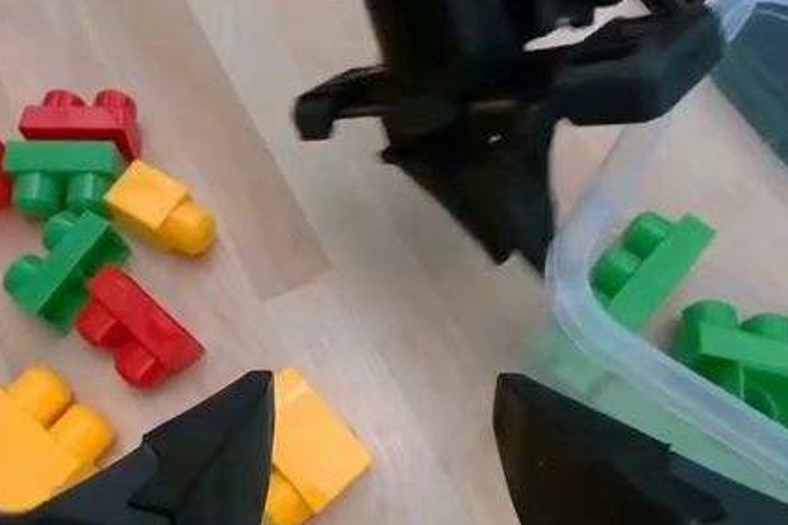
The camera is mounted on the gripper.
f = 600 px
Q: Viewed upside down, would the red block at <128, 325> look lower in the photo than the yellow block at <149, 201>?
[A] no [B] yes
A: A
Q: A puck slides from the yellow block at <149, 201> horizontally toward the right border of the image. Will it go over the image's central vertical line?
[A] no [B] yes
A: B
